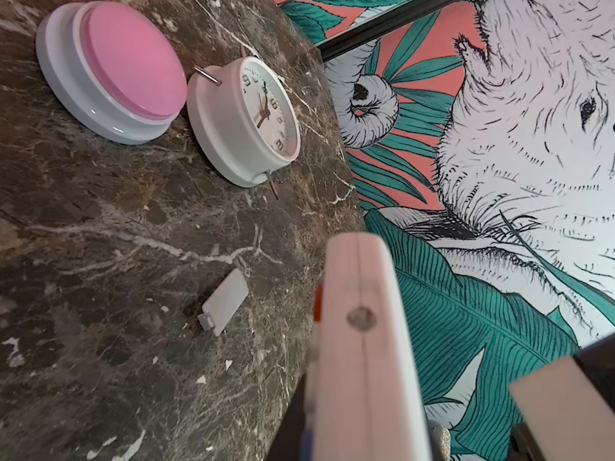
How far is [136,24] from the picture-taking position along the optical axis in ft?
0.76

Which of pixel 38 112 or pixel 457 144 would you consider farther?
pixel 457 144

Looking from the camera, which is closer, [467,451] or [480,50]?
[480,50]

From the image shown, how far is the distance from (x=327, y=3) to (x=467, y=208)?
0.48 m

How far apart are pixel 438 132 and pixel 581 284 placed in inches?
15.36

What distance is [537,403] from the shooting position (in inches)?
3.66

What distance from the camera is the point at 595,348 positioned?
91 mm

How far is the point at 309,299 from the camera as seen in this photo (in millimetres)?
424

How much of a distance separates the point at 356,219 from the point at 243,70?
1.290 feet

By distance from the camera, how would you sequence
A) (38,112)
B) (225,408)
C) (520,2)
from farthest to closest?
(520,2) > (225,408) > (38,112)

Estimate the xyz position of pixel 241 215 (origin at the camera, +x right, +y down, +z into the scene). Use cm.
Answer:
(-6.1, -1.5, 34.3)

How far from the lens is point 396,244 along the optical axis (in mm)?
755

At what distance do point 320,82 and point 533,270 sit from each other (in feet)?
1.80

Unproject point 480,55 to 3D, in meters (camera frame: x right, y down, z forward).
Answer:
(0.365, -0.344, 0.653)

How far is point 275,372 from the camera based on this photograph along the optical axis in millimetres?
336

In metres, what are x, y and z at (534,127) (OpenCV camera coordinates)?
(0.453, -0.191, 0.618)

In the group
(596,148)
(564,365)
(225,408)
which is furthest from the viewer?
(596,148)

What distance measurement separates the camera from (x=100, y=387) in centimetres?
20.4

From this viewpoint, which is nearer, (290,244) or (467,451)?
(290,244)

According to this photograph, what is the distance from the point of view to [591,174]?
58.1 cm

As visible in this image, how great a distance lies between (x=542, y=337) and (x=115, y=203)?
0.74 metres

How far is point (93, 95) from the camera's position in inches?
8.27

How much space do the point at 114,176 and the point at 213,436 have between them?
0.18 metres
